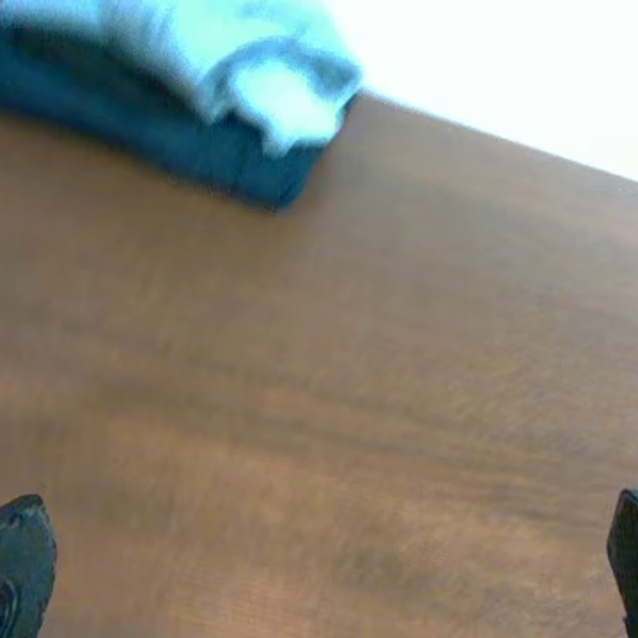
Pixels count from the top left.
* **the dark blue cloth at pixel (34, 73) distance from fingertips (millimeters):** 355
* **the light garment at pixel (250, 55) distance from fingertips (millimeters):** 300
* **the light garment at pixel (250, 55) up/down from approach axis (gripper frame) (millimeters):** 64 up
